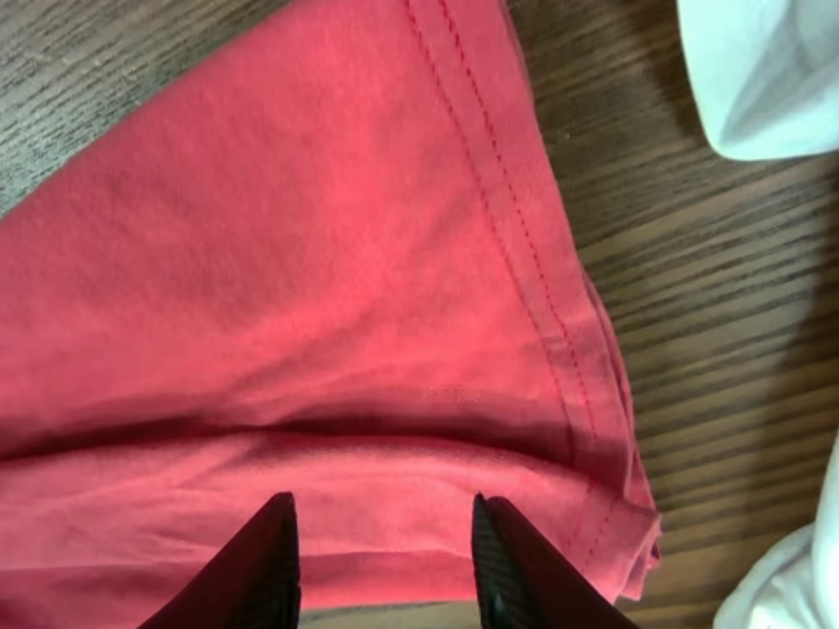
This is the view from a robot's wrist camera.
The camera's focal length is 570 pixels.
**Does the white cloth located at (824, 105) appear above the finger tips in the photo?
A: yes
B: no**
A

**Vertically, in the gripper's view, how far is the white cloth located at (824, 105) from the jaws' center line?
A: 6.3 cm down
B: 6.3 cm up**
B

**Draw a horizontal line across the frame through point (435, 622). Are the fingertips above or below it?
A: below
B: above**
B

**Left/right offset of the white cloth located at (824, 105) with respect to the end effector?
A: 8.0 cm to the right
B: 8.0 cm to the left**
A

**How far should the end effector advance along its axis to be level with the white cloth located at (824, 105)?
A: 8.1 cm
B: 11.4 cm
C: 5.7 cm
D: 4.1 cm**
D

